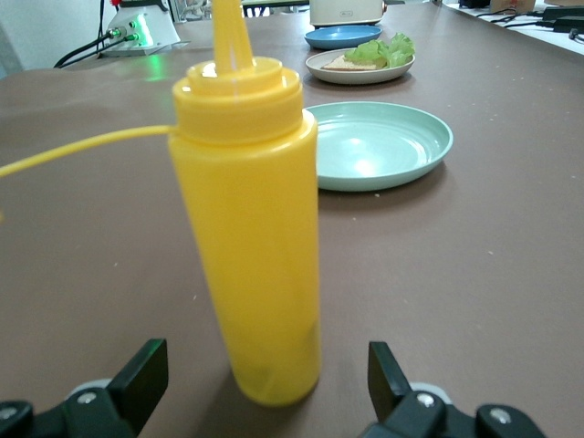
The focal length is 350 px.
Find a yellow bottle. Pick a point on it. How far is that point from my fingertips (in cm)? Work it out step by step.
Where the fingertips would meet: pixel (270, 349), depth ~ 16.4 cm
Yellow bottle: pixel (242, 143), depth ~ 9.7 cm
Forward = object depth - fingertip depth = 9.7 - 16.4 = -6.7 cm
Right of the fingertips ~ -0.3 cm
Down from the fingertips ~ -8.1 cm
Total distance = sqrt(forward**2 + right**2 + down**2) = sqrt((-6.7)**2 + (-0.3)**2 + (-8.1)**2) = 10.5 cm
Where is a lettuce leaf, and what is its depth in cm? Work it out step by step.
Pixel: (390, 55)
Edges: (354, 61), (413, 45)
Size in the image = sqrt((413 - 354)**2 + (61 - 45)**2) = 61 px
Actual size ~ 10.8 cm
Distance = focal length * actual size / size in the image = 350 * 10.8 / 61 = 62.0 cm
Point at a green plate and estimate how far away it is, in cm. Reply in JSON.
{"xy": [376, 146], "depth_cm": 38.9}
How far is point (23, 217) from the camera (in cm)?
33.5
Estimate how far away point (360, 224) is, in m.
0.287
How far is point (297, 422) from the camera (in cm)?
16.6
